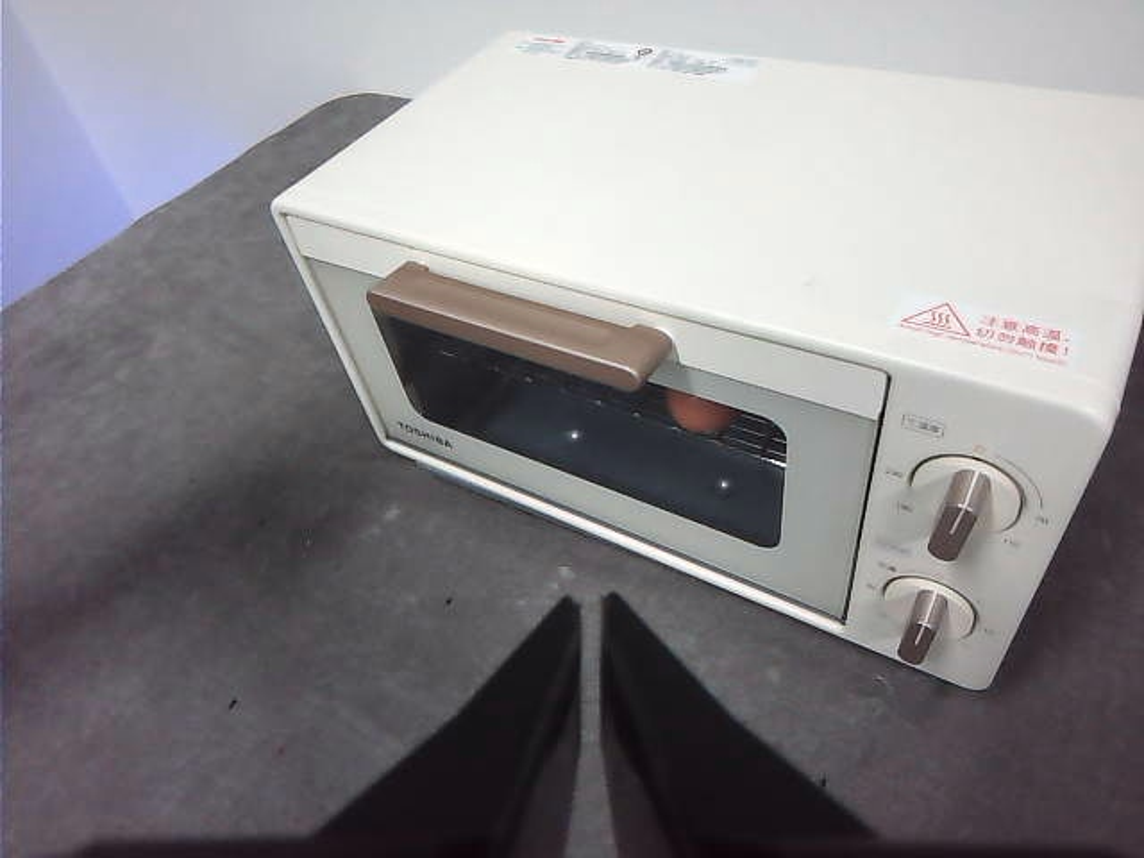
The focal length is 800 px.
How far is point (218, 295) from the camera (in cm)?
69.9
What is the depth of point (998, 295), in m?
0.28
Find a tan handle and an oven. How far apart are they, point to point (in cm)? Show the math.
Tan handle: at (519, 328), depth ≈ 32.5 cm
Oven: at (715, 269), depth ≈ 30.9 cm
Difference in the image plane ≈ 7.9 cm
Depth difference = 32.5 - 30.9 = 1.6 cm
Total distance = √(difference in the image plane² + depth difference²) = √(7.9² + 1.6²) = 8.1 cm
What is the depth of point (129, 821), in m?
0.39
